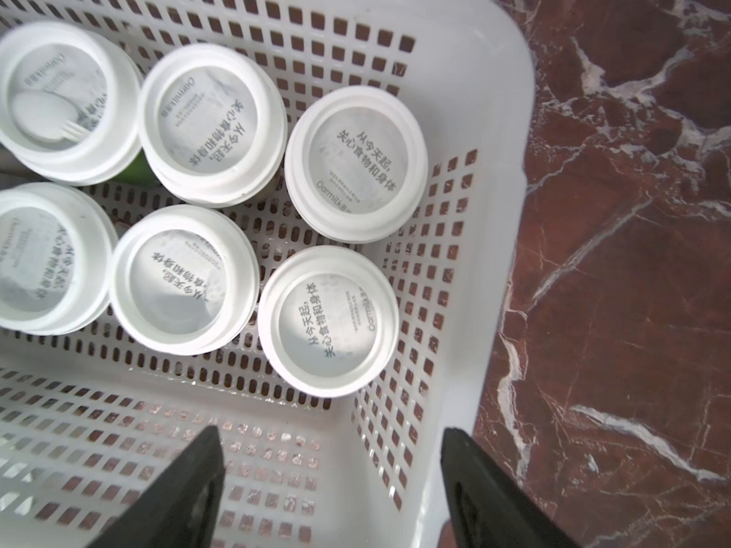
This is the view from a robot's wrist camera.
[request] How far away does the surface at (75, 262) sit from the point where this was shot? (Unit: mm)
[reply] That's 131 mm.
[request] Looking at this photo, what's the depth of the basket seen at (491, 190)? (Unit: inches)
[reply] The camera is 5.4 in from the basket seen at (491, 190).
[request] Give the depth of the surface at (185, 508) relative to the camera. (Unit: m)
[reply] About 0.070 m.
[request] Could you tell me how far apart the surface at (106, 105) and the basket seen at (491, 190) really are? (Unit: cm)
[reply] It comes to 18.4 cm.
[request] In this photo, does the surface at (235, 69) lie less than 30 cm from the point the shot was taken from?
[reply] Yes.
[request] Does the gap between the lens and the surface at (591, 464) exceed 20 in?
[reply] No.
